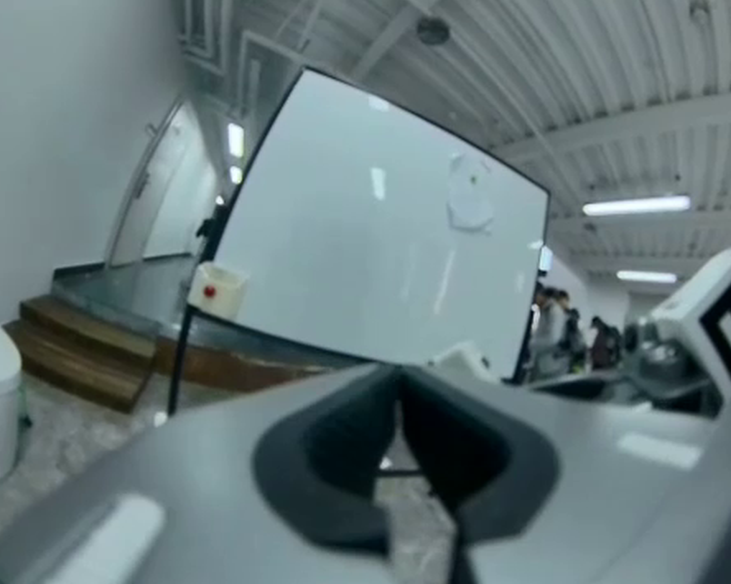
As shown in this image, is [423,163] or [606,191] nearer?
[423,163]

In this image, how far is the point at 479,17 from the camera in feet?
2.927

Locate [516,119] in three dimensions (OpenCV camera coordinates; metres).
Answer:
(1.405, -1.591, 1.702)

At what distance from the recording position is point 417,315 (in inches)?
33.09

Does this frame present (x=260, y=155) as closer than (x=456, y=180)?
Yes

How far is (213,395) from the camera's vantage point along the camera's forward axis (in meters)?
1.643

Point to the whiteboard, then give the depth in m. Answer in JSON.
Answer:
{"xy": [379, 234], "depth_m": 0.783}

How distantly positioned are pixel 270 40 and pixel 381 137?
1.773m

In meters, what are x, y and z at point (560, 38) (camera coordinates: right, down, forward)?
(1.250, -1.607, 0.780)

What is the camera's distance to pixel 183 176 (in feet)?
10.144

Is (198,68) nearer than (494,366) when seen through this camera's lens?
No

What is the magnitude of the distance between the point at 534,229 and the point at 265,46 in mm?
2445

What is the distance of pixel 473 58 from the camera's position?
3.723 feet

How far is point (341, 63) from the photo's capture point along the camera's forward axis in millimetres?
1715

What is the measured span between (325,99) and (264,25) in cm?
186.5

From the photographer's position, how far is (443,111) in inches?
77.40

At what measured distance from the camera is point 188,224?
3.490 m

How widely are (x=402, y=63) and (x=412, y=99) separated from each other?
1.462 ft
